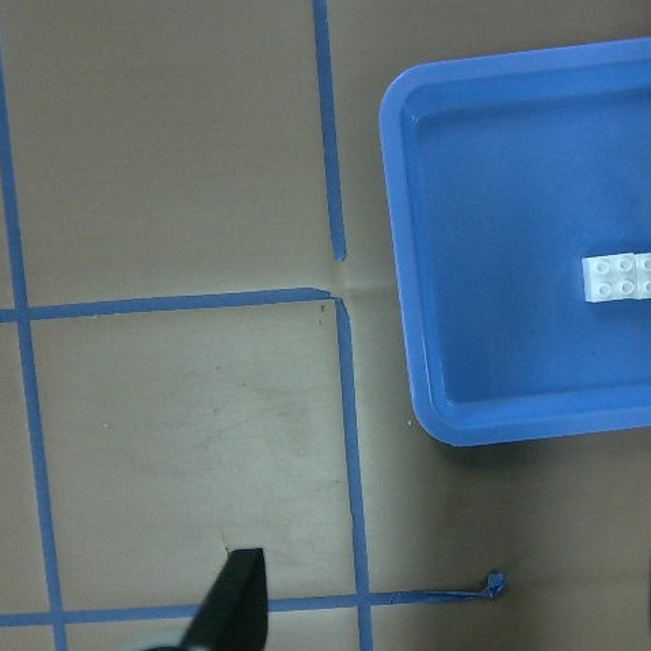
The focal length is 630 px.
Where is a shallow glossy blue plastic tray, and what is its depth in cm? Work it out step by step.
Location: (535, 162)
Edge pixels: (607, 44), (650, 423)
Size in pixels = sqrt((650 - 607)^2 + (423 - 44)^2) = 381 px
Actual size ≈ 26.3 cm
Depth = focal length * actual size / size in pixels = 630 * 26.3 / 381 = 43.5 cm
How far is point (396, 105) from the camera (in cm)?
42.8
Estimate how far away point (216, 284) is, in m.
0.471
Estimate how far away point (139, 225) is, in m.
0.468
